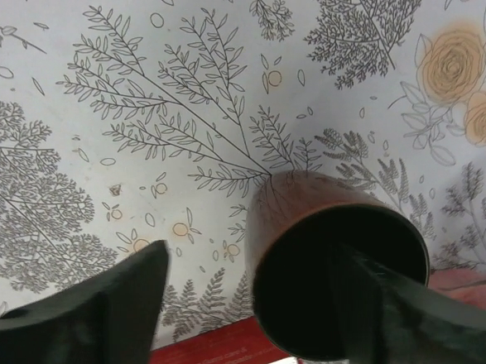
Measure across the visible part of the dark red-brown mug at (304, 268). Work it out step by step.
True span ≈ 5.9 cm
Edges: (255, 313), (380, 202)
Span in pixels = √((380 - 255)² + (313 - 202)²) = 167 px
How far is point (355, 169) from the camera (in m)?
0.208
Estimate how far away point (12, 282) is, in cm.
20.0
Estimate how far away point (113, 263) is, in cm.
20.6
